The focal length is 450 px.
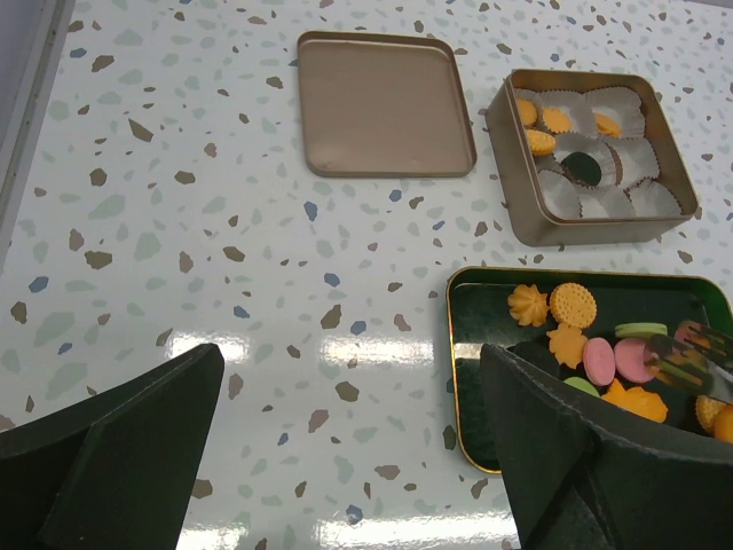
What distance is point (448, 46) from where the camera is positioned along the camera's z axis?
20.89 inches

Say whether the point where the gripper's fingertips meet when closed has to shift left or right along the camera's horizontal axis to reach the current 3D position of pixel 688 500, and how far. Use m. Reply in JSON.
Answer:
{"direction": "right", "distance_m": 0.046}

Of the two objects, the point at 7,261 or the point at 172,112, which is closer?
the point at 7,261

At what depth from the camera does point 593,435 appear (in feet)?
0.247

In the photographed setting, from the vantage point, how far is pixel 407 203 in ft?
1.504

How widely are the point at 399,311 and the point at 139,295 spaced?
0.228m

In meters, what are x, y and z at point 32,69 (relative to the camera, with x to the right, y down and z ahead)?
(-0.336, -0.206, 0.435)

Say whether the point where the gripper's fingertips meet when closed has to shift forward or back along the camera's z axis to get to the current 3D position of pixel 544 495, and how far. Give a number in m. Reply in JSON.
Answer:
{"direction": "back", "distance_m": 0.053}

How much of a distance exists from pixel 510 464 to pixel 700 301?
48.7 cm

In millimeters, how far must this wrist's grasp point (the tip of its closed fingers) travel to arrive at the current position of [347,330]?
255

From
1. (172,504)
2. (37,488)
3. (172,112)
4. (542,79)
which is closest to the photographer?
(37,488)

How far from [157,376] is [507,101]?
0.460 m

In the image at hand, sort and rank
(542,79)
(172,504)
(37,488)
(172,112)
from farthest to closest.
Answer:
(542,79), (172,112), (172,504), (37,488)

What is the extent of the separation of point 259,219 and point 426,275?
0.169 metres

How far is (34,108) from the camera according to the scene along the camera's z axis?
42.0 centimetres

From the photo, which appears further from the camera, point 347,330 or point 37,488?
point 347,330

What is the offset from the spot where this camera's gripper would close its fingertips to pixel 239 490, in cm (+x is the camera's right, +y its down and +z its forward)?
(-9.6, 14.0, 19.6)

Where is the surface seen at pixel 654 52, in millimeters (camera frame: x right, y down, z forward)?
(392, -317, 617)

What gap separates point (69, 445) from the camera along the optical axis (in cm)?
7.3

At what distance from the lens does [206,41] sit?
479mm

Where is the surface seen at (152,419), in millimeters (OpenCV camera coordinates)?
(-50, 32, 100)

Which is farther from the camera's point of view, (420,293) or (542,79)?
(542,79)

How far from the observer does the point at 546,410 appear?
94mm

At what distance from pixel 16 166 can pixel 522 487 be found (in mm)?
483

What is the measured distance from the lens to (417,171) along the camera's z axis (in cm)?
46.7

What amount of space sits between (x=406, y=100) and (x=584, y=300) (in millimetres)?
289

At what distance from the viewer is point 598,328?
448 millimetres
